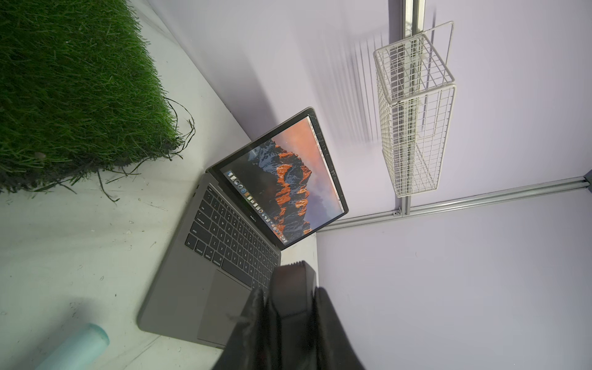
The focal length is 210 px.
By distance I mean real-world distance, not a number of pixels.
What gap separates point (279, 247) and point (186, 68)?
1.376 ft

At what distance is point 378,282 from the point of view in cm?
80.3

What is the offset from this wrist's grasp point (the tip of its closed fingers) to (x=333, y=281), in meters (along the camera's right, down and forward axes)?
(0.176, 0.337, 0.772)

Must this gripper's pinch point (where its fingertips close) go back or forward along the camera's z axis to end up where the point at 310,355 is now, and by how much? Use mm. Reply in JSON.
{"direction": "back", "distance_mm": 18}

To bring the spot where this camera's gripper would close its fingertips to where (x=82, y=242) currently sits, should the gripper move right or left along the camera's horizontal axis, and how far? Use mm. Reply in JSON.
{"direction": "left", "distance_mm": 194}

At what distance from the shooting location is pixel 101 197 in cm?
21.3

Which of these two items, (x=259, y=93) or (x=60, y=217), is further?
(x=259, y=93)

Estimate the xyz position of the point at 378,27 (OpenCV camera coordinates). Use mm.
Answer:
(160, -266, 380)

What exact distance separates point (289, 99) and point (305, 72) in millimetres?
70

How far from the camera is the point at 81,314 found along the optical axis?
181 mm

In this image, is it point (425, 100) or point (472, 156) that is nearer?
point (425, 100)

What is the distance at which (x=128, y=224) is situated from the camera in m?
0.231

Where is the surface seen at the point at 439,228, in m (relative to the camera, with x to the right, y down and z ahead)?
(0.578, 0.167, 0.809)

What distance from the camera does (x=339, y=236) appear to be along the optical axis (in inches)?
37.56

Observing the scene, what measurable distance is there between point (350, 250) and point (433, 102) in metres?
0.620

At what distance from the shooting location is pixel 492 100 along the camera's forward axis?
0.485 metres

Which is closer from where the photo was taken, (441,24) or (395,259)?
(441,24)

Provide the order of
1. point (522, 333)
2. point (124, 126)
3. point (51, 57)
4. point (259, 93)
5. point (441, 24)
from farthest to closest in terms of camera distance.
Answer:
1. point (522, 333)
2. point (259, 93)
3. point (441, 24)
4. point (124, 126)
5. point (51, 57)

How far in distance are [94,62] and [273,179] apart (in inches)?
10.94

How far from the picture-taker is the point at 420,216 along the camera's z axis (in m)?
0.856

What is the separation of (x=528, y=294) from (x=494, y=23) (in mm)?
729

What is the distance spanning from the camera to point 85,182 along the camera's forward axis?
0.667 ft

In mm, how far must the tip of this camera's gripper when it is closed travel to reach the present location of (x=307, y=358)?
22

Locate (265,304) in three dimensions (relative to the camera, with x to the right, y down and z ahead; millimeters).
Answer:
(-11, 48, 88)

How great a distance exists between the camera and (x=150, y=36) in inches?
12.29

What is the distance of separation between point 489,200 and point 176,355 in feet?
3.385

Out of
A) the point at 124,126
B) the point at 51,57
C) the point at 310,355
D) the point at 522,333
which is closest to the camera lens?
the point at 310,355
